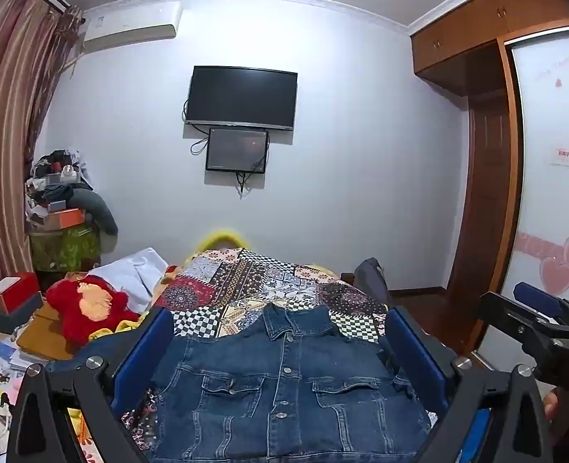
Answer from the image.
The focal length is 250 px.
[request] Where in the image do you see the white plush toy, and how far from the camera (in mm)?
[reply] This photo doesn't show any white plush toy.
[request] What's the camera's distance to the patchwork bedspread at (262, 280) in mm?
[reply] 948 mm
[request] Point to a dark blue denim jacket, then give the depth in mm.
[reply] (283, 399), 400 mm
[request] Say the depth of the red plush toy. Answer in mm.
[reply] 545 mm
